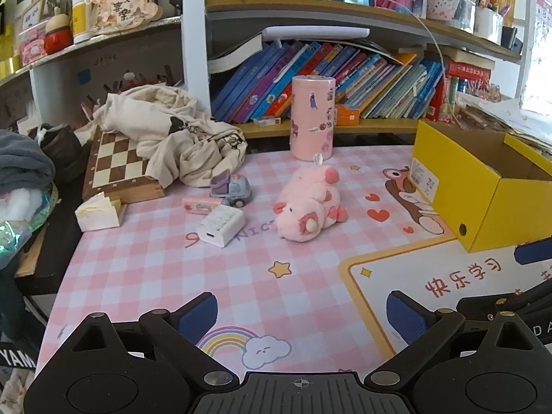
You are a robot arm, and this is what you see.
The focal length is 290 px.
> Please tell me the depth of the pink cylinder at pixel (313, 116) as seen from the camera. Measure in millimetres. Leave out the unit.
494
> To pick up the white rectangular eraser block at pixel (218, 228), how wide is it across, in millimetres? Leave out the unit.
60
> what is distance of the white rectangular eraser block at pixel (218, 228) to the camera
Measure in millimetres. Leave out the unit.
331
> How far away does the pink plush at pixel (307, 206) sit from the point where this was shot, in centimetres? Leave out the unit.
33.0
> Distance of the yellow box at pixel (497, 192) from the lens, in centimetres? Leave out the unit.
28.5
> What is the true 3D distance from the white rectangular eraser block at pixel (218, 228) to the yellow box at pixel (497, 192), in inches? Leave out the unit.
13.5
